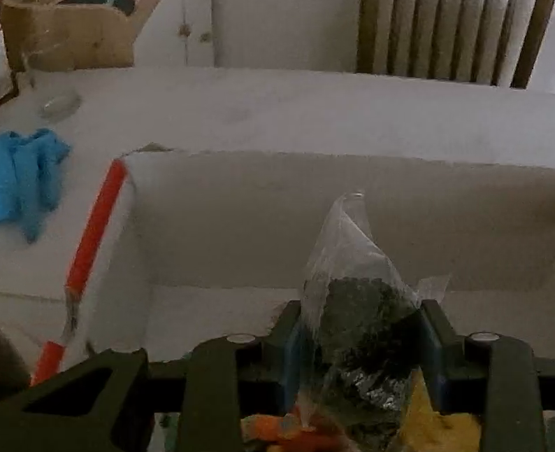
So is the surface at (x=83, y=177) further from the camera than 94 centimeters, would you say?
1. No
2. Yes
1.
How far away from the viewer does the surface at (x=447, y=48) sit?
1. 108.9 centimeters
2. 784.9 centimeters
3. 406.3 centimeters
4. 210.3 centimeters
1.
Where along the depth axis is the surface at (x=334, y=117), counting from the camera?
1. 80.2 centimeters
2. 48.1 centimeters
2.
